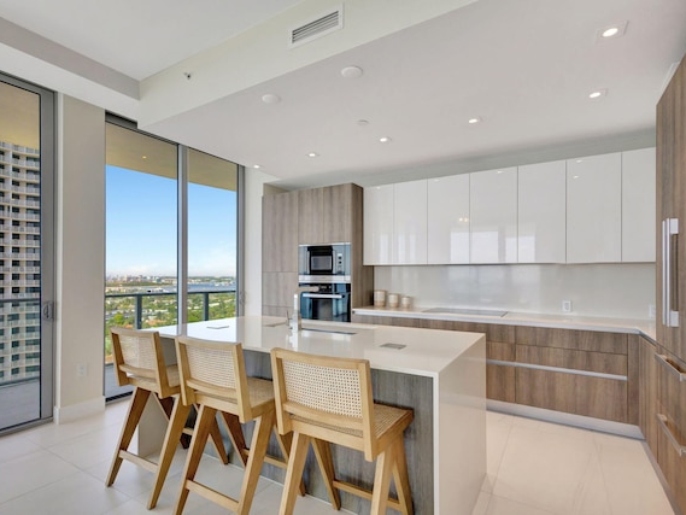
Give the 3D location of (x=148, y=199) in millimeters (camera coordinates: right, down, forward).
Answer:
(-2133, -636, 3970)

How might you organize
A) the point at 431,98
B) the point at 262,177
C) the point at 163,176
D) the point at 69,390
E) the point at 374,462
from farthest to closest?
the point at 262,177 → the point at 163,176 → the point at 69,390 → the point at 431,98 → the point at 374,462

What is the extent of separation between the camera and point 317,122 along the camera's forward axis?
2.93m

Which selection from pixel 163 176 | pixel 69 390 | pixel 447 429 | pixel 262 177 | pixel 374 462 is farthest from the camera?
pixel 262 177

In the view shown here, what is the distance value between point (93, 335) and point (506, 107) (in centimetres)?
401

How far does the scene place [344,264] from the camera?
4353mm

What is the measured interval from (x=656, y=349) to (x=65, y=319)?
4.42m

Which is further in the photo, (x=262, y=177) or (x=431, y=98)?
(x=262, y=177)

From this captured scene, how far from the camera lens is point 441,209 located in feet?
13.1

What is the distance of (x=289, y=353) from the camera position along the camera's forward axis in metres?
1.50

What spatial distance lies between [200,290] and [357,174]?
2.45 metres

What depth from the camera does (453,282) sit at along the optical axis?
4.23m

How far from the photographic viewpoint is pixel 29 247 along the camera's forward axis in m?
3.02

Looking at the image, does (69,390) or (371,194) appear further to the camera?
(371,194)

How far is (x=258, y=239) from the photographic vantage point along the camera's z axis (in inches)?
203

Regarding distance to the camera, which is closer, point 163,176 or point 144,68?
point 144,68

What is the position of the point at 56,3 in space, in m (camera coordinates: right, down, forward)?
(-1.70, -1.50, 2.12)

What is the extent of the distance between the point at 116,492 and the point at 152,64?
9.55ft

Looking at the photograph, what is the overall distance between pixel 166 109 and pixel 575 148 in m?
3.72

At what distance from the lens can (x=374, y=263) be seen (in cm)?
442

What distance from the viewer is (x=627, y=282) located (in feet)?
11.2

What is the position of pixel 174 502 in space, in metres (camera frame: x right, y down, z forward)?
(-0.94, 1.36, 2.02)

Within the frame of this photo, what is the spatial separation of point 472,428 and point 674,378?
3.45 ft
